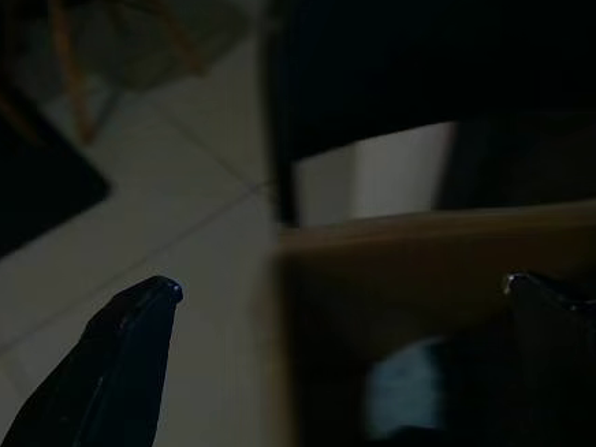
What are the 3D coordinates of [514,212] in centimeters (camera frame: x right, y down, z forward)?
(13.6, -0.7, 35.3)

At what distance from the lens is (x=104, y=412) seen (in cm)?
7.3

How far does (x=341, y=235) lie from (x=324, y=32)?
0.14 metres

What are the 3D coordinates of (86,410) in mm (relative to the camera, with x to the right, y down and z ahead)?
(-27, 24, 71)

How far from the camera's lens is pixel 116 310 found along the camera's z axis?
92 millimetres

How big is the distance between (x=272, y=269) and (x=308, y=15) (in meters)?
0.17

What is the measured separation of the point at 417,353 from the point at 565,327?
36.9cm

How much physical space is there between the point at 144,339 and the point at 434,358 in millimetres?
376

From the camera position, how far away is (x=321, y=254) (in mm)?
348

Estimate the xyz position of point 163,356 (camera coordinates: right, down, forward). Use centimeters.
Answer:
(-2.3, 2.3, 9.8)

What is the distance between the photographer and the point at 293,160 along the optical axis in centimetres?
41.6

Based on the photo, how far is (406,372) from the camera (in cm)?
43.6

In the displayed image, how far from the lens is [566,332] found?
0.09m

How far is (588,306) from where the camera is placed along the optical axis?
3.46 inches

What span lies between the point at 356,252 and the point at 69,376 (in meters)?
0.28

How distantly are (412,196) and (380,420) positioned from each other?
0.45m

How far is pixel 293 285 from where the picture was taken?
1.183 ft

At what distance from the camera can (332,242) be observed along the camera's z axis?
13.64 inches
